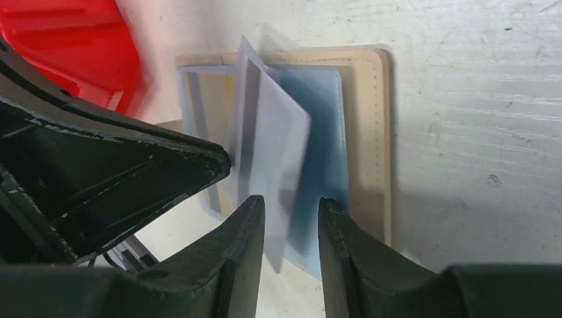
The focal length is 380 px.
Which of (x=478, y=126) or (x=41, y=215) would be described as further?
(x=41, y=215)

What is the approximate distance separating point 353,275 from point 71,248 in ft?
0.466

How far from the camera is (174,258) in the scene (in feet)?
0.283

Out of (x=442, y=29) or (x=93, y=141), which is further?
(x=93, y=141)

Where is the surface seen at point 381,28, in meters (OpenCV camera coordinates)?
(0.032, -0.041, 0.117)

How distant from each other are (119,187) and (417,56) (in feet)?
0.459

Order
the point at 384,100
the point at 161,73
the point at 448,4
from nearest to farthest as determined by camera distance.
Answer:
the point at 448,4 → the point at 384,100 → the point at 161,73

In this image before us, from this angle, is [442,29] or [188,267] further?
[442,29]

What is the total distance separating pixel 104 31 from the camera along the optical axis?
10.97 inches

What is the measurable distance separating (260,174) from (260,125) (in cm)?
2.4

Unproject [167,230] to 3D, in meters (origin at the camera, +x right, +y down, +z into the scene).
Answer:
(-0.113, 0.072, 0.381)

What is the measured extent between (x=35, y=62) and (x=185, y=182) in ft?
0.479

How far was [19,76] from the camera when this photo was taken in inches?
6.46

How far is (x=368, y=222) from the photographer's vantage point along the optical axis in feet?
0.471

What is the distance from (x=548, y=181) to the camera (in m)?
0.092

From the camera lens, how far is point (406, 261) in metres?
0.081

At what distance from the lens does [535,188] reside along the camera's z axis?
95mm

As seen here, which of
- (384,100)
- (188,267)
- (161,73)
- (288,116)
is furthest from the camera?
(161,73)

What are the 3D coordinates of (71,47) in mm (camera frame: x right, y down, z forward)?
(-143, -76, 262)

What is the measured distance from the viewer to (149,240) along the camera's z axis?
1.485 ft

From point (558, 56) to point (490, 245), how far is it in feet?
0.185

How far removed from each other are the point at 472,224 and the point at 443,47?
0.054 meters

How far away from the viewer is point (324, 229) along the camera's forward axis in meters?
0.123
